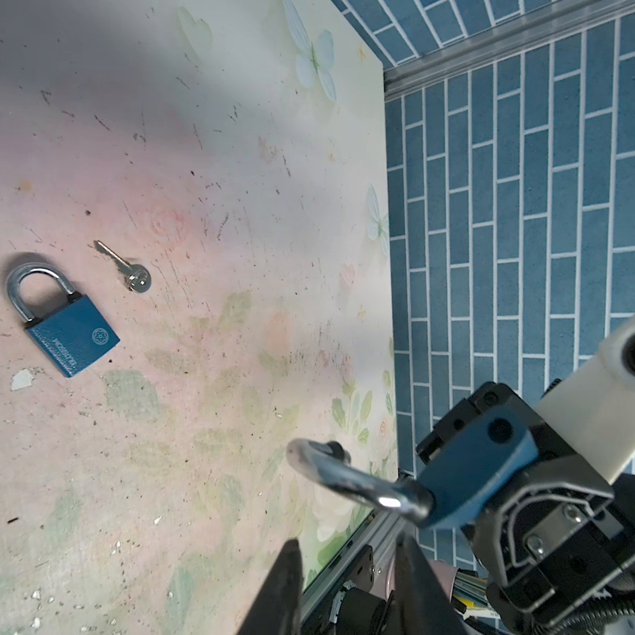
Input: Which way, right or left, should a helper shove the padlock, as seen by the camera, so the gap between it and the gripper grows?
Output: Left
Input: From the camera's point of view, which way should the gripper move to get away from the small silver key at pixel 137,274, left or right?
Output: Right
